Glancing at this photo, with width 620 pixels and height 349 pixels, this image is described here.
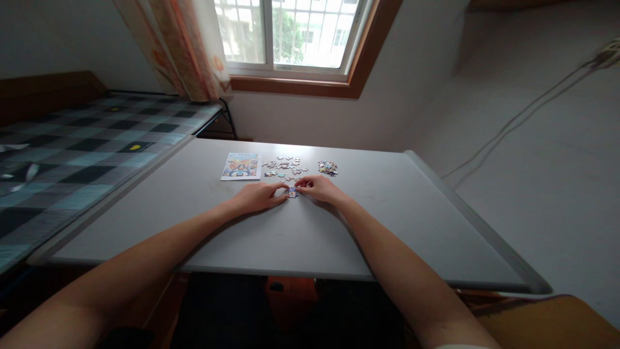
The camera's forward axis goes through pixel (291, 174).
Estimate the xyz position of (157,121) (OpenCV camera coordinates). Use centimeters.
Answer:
(-73.0, -38.4, 83.2)

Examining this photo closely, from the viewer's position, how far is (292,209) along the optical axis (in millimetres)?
349

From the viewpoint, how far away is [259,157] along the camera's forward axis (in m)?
0.494

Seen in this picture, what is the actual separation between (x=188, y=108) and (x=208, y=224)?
107.2cm

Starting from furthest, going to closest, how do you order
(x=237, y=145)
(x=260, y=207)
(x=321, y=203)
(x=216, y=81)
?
(x=216, y=81)
(x=237, y=145)
(x=321, y=203)
(x=260, y=207)

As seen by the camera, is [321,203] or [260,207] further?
[321,203]

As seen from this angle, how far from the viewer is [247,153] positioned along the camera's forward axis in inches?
19.94

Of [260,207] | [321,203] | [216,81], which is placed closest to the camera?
[260,207]

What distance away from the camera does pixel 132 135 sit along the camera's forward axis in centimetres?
73.6

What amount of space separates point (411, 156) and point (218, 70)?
4.005 ft

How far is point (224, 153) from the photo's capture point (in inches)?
19.65

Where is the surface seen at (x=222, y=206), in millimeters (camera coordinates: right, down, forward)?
(-130, 80, 287)

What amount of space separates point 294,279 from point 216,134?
4.064 ft

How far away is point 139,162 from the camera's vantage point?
567 mm

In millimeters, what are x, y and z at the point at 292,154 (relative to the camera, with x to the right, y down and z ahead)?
(3, -91, 517)

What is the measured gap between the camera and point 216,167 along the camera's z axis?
44.3 cm

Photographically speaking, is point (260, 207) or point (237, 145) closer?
point (260, 207)

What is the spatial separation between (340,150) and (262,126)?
997 millimetres

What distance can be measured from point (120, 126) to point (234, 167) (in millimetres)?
848

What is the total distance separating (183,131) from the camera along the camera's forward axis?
793mm

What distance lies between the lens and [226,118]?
1.127m

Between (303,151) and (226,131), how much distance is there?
0.914 metres
